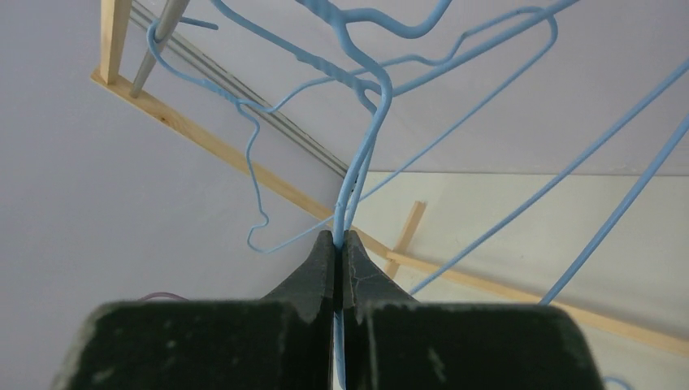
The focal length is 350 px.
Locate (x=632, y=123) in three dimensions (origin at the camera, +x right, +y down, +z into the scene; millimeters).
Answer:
(361, -90, 433)

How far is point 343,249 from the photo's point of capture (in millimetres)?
119

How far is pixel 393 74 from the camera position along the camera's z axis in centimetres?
56.1

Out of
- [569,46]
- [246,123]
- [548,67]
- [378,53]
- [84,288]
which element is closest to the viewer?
[569,46]

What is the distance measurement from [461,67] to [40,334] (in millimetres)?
915

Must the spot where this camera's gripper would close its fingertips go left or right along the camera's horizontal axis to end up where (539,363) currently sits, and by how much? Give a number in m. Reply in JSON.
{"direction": "right", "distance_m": 0.019}

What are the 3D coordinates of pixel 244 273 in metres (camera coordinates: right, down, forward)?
(-0.260, 0.203, 0.924)

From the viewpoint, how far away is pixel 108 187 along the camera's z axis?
2.422 ft

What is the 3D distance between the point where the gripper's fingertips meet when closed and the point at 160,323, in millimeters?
117

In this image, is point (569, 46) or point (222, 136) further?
point (222, 136)

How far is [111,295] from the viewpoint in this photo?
75.1cm

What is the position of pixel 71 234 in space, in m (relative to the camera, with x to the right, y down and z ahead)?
(-0.552, 0.078, 0.709)

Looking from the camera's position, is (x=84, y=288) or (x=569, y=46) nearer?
(x=569, y=46)

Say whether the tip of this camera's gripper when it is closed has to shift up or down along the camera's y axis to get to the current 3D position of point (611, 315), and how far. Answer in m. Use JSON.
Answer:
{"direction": "down", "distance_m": 0.135}

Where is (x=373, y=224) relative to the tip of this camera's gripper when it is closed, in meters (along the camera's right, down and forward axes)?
(0.077, 0.053, 0.721)

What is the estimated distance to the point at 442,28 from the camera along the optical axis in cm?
44.1

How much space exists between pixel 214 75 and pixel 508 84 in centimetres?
65.2

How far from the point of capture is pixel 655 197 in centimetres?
47.6

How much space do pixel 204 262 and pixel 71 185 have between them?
319 mm

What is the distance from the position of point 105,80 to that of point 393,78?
40.1 cm

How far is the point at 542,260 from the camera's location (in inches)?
21.24

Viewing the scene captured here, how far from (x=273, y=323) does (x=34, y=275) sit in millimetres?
892

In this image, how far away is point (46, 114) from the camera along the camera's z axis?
0.672 metres

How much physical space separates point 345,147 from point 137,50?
51.9 centimetres

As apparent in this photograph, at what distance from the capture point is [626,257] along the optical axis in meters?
0.464

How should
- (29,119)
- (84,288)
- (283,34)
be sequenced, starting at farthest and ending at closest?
(84,288)
(29,119)
(283,34)

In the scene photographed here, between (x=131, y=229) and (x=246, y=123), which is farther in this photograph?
(x=246, y=123)
